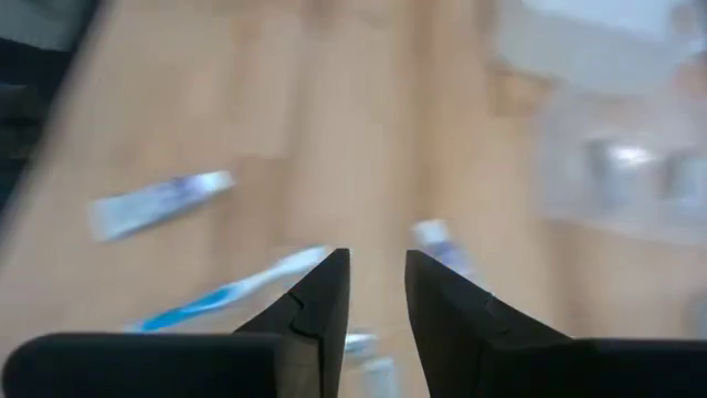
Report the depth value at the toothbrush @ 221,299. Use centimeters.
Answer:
26.8 centimeters
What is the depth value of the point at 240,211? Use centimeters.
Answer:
29.8 centimeters
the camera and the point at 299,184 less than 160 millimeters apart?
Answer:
no
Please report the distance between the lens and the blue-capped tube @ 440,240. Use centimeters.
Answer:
29.3 centimeters
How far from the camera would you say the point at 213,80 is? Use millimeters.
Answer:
344 millimeters
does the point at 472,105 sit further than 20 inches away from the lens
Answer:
no
